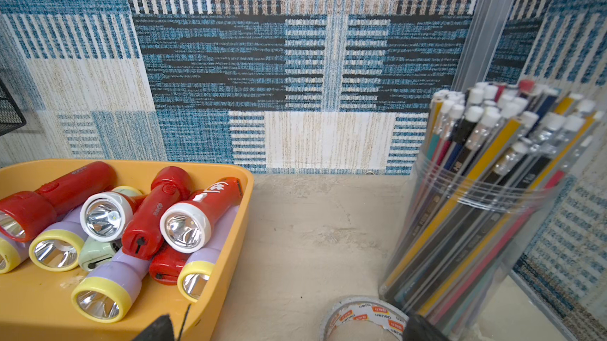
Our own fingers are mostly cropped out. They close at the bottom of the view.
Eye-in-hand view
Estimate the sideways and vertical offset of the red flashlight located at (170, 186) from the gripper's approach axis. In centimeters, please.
14.7cm to the left, 3.1cm down.

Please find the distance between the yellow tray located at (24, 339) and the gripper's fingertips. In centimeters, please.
Approx. 27.1cm.

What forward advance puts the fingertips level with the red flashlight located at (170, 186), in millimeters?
Approx. 200mm.

